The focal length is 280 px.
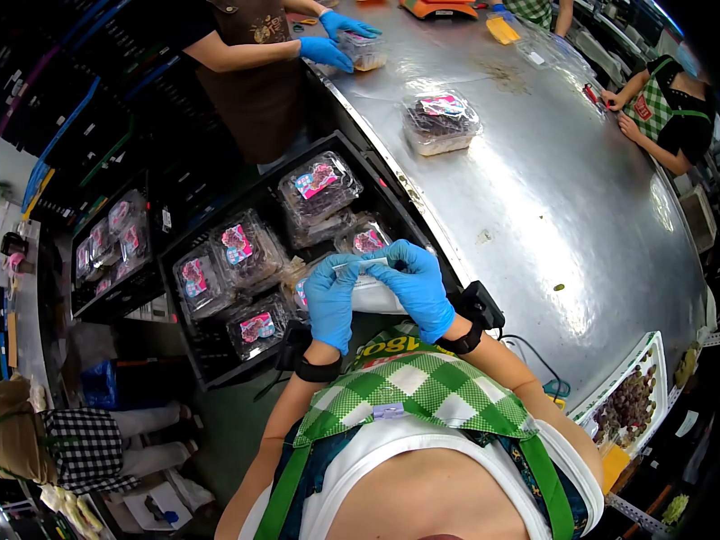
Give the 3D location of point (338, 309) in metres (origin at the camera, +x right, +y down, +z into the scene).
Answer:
(-0.024, 0.043, 0.302)

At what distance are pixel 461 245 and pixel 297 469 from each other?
0.501 metres

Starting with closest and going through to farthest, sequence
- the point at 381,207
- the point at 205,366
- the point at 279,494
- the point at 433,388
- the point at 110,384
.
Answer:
the point at 279,494 → the point at 433,388 → the point at 205,366 → the point at 381,207 → the point at 110,384

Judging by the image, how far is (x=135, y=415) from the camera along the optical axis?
90.3 cm

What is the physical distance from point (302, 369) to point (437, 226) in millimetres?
387

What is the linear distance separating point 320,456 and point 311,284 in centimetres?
18.2

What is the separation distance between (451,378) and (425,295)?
99mm

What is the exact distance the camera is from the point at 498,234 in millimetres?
548

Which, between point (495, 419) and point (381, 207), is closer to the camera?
point (495, 419)

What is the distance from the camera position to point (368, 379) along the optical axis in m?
0.259

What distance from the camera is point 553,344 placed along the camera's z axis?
47.8 centimetres

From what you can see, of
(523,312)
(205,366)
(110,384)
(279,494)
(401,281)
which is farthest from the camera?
(110,384)

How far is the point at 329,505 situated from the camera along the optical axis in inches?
5.89

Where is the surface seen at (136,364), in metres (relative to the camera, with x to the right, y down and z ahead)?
(-1.074, 0.457, 0.970)

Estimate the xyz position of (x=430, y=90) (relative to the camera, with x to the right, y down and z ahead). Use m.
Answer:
(0.213, -0.513, 0.660)

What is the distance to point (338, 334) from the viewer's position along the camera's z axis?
0.306 meters

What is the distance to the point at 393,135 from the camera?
24.72 inches

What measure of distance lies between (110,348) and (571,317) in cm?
213.4

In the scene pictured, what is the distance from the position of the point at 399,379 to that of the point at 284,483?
0.467ft

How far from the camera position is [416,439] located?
19.1 cm

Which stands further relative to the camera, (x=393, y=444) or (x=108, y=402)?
(x=108, y=402)

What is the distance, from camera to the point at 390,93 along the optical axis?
67.7cm

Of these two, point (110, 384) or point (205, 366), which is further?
point (110, 384)
